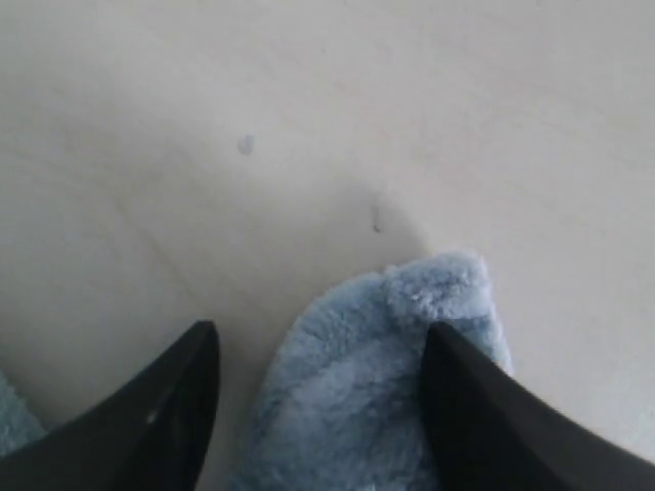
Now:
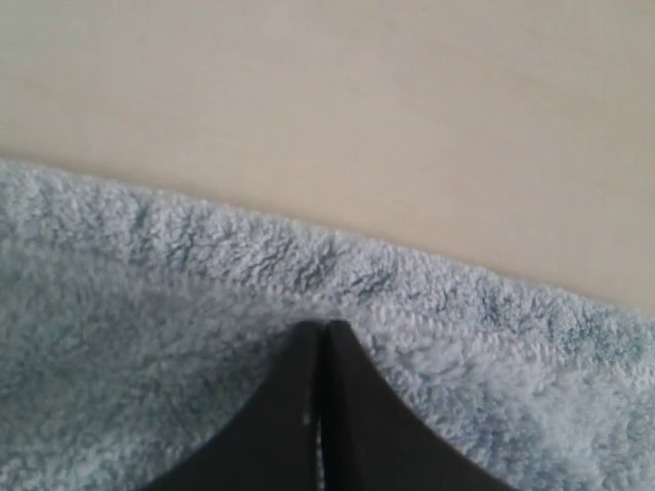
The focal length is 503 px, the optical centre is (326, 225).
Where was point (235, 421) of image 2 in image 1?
on the gripper
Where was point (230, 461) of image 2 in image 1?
on the gripper
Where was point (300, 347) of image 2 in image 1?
on the gripper
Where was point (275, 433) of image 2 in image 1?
on the gripper
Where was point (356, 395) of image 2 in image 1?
on the gripper
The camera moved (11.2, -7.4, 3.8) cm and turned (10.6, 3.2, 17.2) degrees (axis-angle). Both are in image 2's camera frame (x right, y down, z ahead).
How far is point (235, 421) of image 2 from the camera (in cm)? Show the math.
Same point in image 1: it moves with the camera, so can't triangulate
Depth by eye: about 7.6 cm
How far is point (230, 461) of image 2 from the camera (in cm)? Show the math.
Same point in image 1: it moves with the camera, so can't triangulate
Depth by eye: about 6.4 cm
